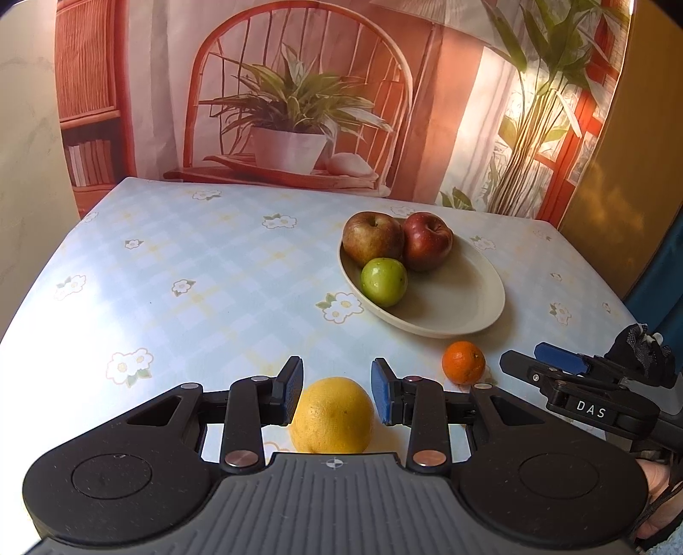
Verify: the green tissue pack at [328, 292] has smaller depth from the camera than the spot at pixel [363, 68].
This photo doesn't show any green tissue pack.
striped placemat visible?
No.
Point to the tabletop.
[192, 265]
Quick one: depth of the can at [411, 382]? A rough figure will do.
I don't see any can in this image.
is the spot at pixel [384, 88] behind the spot at pixel [81, 315] depth-wise
Yes.
